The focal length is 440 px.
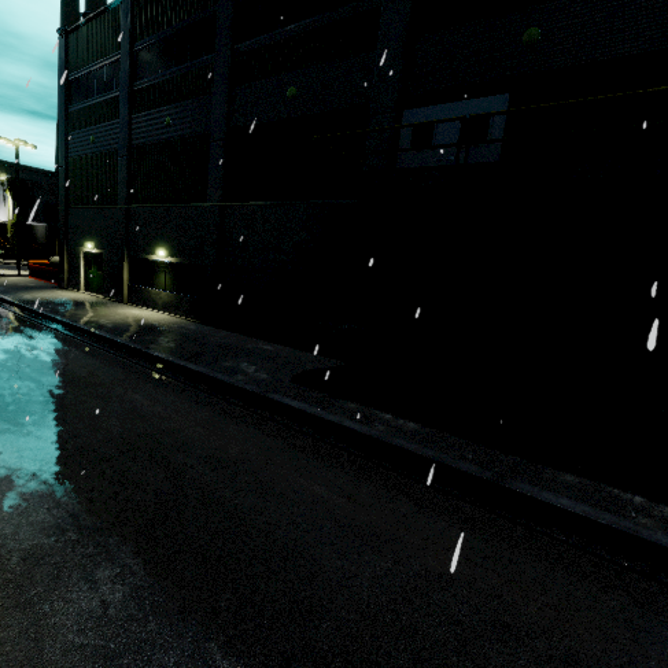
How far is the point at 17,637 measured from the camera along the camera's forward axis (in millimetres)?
3226

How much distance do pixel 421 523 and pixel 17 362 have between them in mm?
10363

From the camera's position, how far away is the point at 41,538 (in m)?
4.36

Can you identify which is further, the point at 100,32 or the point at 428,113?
the point at 100,32

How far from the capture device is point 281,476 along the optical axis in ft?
20.5

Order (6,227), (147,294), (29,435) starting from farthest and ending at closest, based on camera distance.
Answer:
(6,227)
(147,294)
(29,435)

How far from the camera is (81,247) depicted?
1070 inches

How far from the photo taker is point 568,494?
7069 millimetres

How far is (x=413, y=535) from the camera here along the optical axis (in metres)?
5.11

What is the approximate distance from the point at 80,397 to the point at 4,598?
567 cm

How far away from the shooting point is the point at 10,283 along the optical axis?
29.8m

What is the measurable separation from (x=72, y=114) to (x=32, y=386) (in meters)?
25.0

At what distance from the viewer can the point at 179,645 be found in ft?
10.8

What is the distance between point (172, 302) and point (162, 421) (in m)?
14.4

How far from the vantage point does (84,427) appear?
7.23 metres

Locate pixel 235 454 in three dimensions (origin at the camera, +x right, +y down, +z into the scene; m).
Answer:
(-1.53, 1.90, 6.79)

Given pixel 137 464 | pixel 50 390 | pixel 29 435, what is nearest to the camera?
pixel 137 464

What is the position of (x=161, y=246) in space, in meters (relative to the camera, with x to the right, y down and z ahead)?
(-8.38, -4.22, 21.53)

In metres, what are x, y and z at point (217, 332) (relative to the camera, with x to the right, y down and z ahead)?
(-4.64, -0.02, 17.58)

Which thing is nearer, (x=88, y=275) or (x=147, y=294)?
(x=147, y=294)

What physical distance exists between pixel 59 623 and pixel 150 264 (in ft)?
69.6

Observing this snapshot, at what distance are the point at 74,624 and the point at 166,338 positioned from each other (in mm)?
13444

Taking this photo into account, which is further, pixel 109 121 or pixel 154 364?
pixel 109 121
